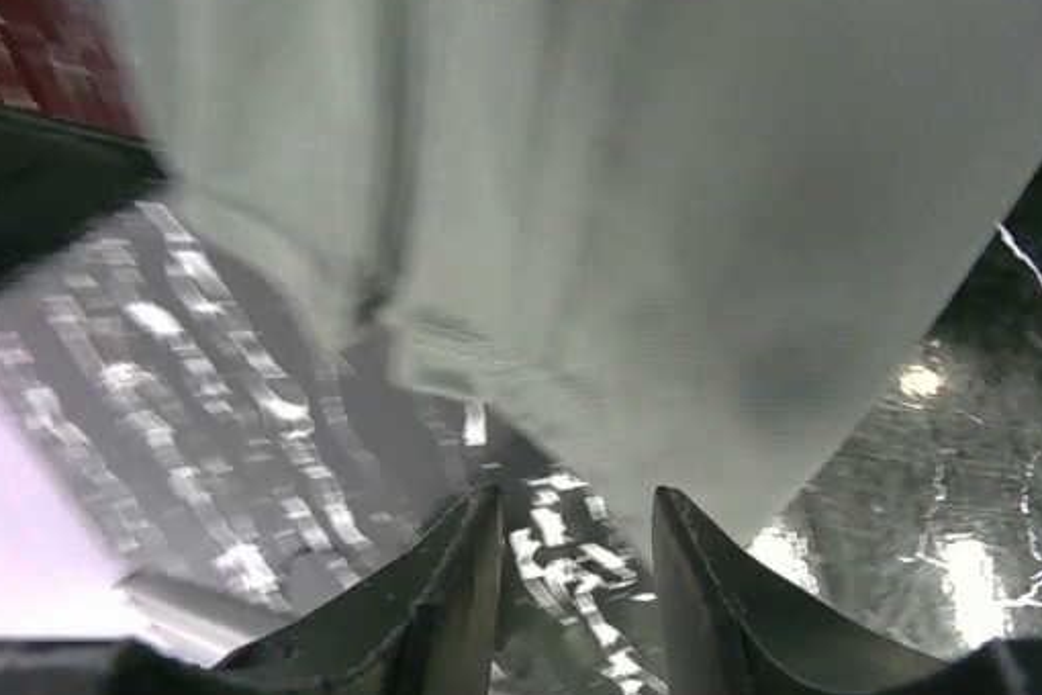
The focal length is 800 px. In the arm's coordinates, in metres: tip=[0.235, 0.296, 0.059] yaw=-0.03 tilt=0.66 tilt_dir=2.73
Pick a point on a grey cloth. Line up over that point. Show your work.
Grey cloth: pixel (654, 170)
Where the gripper would land: (693, 394)
Error right in the image: about -0.012 m
Error up in the image: about 0.049 m
Image right, in the arm's axes = (cos(yaw), sin(yaw)) = (cos(-0.03), sin(-0.03)) = (1.000, -0.030)
Image up, in the arm's axes = (-sin(yaw), cos(yaw)) = (0.030, 1.000)
Move = error right * image right + error up * image up = -0.012 * (1.000, -0.030) + 0.049 * (0.030, 1.000) = (-0.011, 0.049) m
Goal = tip + move = (0.235, 0.296) + (-0.011, 0.049) = (0.224, 0.345) m
Distance to move = sqrt((-0.011)^2 + 0.049^2) = 0.050 m
Lined up to begin with (within 0.02 m)? 0.050 >= 0.02, so no
